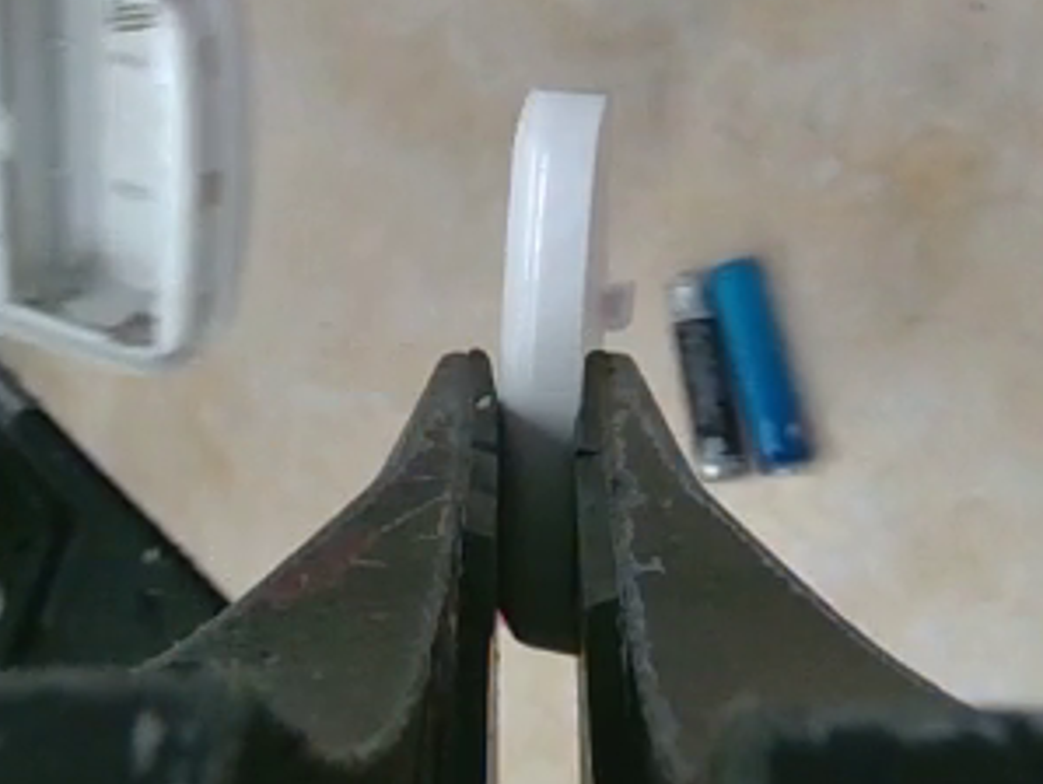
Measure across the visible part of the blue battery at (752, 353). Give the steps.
True size ≈ 4.3 cm
Opposite edges: (728, 261), (784, 470)
Size in the image = √((784 − 728)² + (470 − 261)²) = 216 px
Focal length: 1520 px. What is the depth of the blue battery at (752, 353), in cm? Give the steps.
Distance from the camera = focal length × true size / size in the image = 1520 × 4.3 / 216 = 30.3 cm
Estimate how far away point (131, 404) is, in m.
0.437
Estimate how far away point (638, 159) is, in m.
0.335
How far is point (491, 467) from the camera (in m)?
0.114
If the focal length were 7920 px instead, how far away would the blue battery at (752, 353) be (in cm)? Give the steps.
Distance from the camera = focal length × true size / size in the image = 7920 × 4.3 / 216 = 157.7 cm
